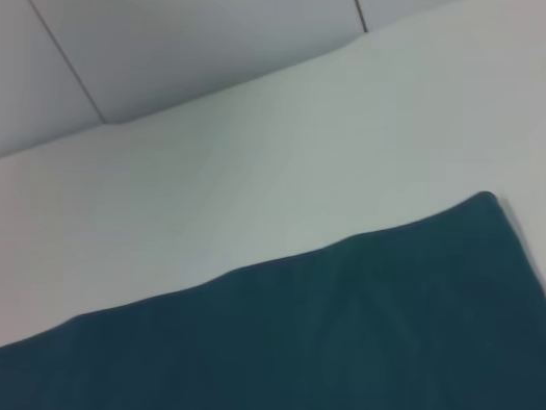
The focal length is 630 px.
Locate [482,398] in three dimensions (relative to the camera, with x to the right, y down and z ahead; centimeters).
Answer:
(11.3, 10.5, 34.6)

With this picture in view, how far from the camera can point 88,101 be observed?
0.89 metres

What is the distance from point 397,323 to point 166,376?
6.69 inches

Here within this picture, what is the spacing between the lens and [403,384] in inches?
14.64

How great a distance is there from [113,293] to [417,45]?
0.43m

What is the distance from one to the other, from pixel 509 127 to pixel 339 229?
0.547 ft

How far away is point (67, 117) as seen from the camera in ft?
2.97

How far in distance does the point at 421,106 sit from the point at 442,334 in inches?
11.15

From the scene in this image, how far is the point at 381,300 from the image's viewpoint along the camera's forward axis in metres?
0.43

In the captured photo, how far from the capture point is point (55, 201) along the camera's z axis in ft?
2.52

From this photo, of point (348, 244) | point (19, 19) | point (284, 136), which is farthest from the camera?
point (19, 19)

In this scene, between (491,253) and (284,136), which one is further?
(284,136)

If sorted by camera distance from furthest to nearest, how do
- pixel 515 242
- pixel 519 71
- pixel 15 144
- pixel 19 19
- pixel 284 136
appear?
pixel 15 144
pixel 19 19
pixel 284 136
pixel 519 71
pixel 515 242

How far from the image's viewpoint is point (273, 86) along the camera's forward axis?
0.78m

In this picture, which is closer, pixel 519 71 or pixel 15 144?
pixel 519 71

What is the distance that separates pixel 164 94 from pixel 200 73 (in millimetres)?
62

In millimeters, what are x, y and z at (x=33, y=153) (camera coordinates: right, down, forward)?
(-349, -75, 925)

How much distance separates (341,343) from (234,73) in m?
0.50

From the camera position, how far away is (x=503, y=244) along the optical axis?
1.405ft

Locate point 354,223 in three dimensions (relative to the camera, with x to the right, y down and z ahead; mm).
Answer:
(66, 15, 509)

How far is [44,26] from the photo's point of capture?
82.0 centimetres

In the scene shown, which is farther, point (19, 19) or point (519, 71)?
point (19, 19)

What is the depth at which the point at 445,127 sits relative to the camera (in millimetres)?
565
